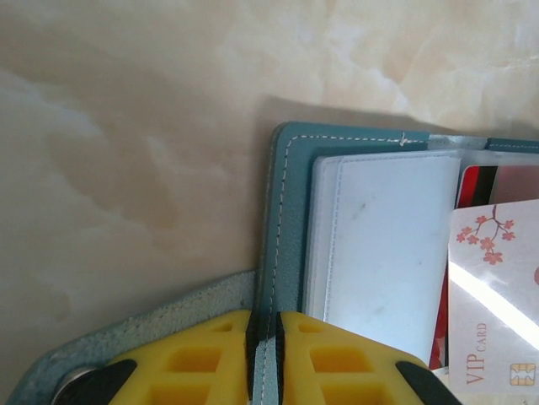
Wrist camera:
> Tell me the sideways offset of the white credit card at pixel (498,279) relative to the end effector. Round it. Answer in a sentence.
The lateral move that lines the hand up with the white credit card at pixel (498,279) is 3in right.
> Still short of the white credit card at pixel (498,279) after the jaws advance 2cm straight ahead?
Yes
